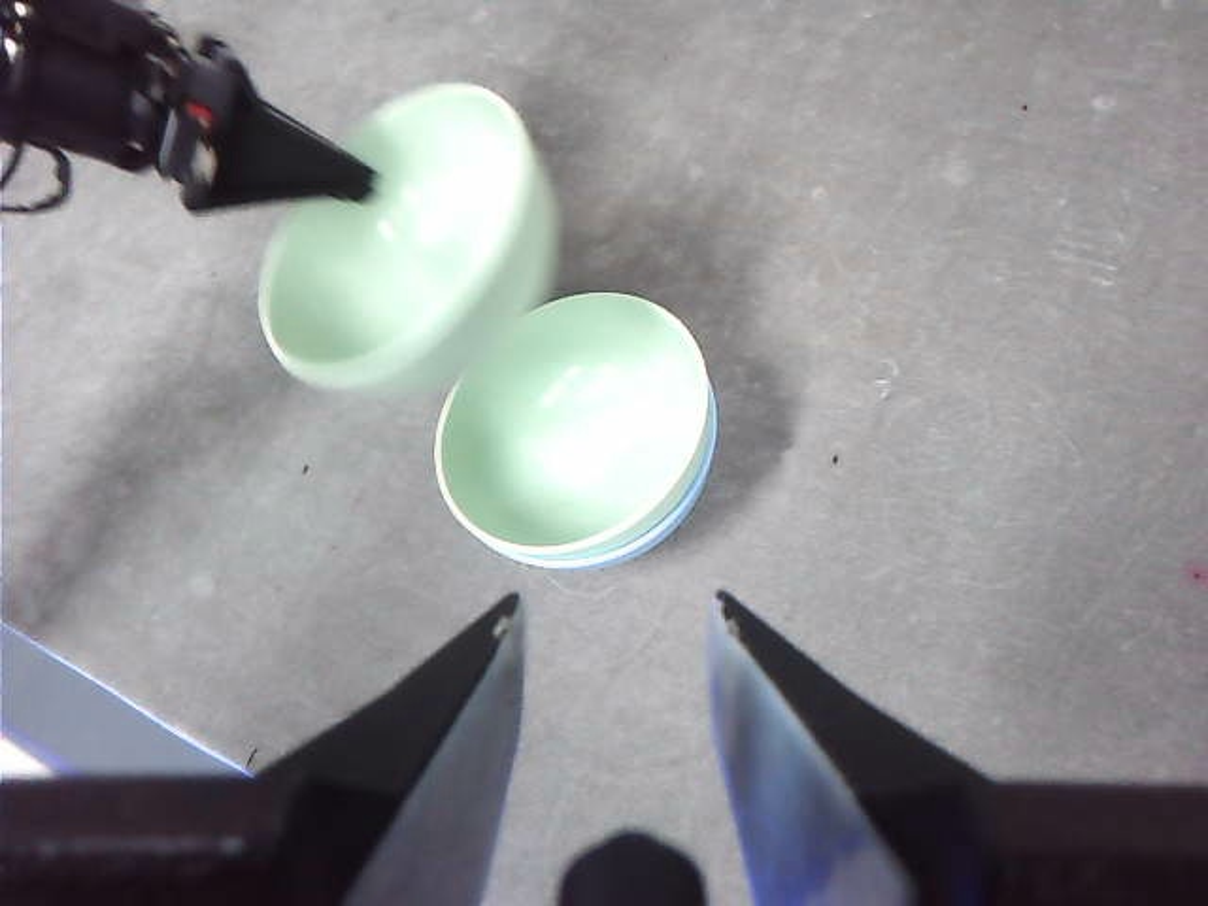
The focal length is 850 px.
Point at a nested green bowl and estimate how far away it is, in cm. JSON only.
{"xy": [569, 425], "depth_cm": 43.4}
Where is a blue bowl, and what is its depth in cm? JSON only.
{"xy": [689, 499], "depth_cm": 38.0}
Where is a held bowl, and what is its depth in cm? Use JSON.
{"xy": [406, 234], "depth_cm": 46.7}
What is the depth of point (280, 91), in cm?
64.7
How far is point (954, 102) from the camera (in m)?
0.491
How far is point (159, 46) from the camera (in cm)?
35.1
